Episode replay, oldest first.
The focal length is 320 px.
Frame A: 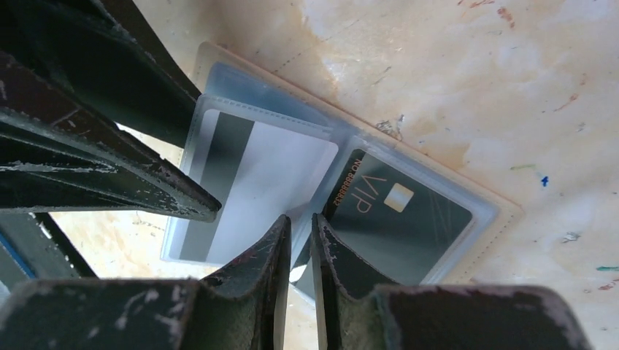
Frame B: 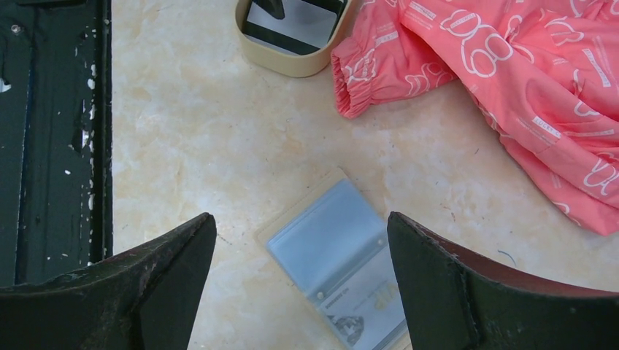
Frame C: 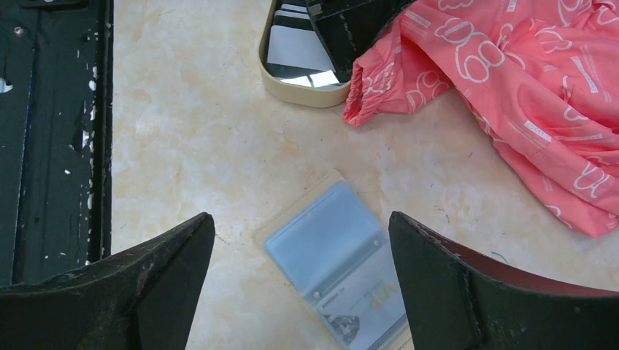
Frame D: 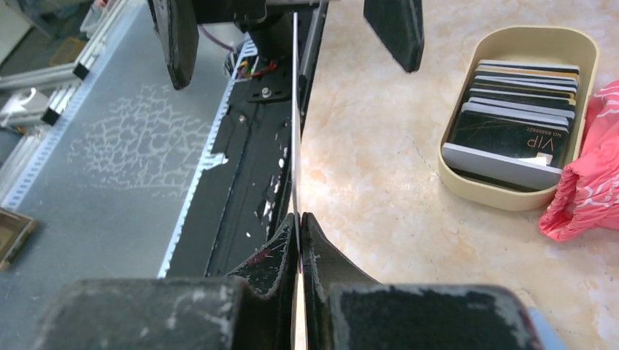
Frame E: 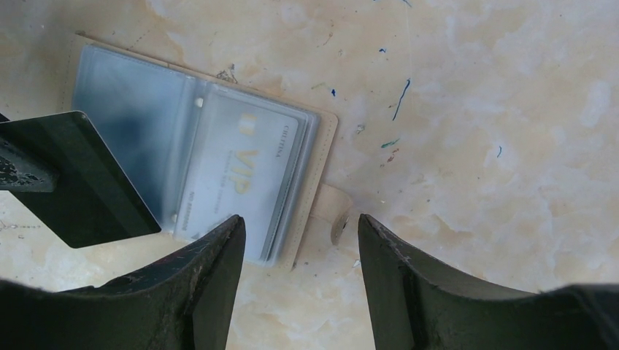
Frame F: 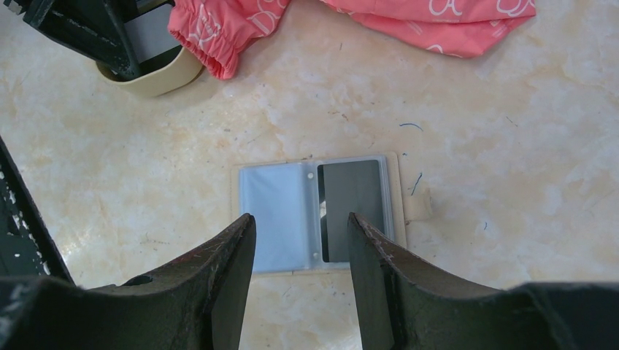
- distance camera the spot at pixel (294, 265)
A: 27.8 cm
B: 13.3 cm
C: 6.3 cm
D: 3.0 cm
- A
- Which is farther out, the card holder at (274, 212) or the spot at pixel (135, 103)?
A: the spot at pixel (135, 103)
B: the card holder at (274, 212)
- A
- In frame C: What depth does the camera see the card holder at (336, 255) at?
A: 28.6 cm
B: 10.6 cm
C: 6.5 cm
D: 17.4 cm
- A
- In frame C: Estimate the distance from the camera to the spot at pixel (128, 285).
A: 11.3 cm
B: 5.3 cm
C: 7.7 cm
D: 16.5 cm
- C
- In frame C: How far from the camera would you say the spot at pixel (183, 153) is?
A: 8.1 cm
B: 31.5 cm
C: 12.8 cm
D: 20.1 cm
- B
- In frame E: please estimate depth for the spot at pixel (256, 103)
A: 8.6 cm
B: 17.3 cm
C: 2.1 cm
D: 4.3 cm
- B
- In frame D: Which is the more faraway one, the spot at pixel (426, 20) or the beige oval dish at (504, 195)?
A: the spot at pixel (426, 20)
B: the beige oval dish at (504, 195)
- A
